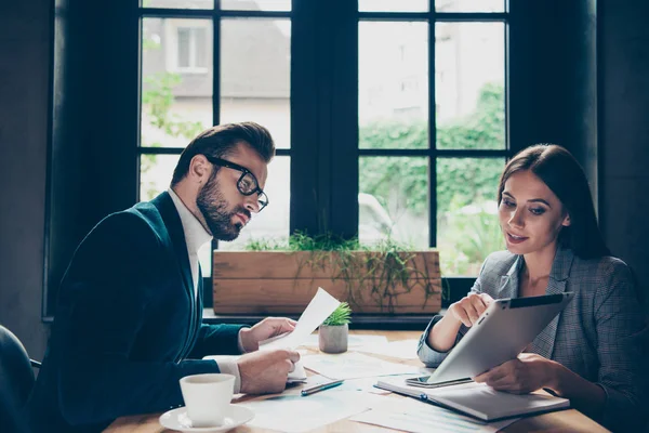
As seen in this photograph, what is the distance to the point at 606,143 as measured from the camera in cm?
229

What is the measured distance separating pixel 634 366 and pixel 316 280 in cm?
124

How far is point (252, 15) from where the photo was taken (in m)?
2.68

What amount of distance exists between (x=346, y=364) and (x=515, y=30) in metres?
1.94

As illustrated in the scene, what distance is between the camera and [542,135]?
2670 mm

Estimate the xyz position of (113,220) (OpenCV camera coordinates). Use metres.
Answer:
(-0.52, 0.01, 1.36)

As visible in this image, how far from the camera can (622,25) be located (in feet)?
7.47

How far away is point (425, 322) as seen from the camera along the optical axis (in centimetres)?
234

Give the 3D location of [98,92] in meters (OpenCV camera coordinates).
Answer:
(-1.08, -0.59, 2.62)

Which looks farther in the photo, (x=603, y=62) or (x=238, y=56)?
(x=238, y=56)

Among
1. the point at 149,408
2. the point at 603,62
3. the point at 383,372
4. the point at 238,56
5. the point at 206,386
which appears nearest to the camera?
the point at 206,386

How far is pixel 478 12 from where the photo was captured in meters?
2.71

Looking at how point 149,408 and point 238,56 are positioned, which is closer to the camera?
point 149,408

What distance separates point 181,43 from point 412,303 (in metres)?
1.67

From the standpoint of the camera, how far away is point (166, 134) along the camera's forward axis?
8.84 ft

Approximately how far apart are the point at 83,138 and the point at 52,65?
14.3 inches

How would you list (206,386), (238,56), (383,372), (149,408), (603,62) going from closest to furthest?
(206,386), (149,408), (383,372), (603,62), (238,56)

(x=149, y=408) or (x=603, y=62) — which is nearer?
(x=149, y=408)

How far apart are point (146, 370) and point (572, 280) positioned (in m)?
1.27

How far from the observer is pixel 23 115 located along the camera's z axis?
2377 millimetres

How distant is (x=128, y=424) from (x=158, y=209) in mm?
626

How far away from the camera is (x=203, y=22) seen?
8.81ft

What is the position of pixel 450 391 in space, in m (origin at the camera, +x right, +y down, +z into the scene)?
(0.30, 0.42, 1.31)
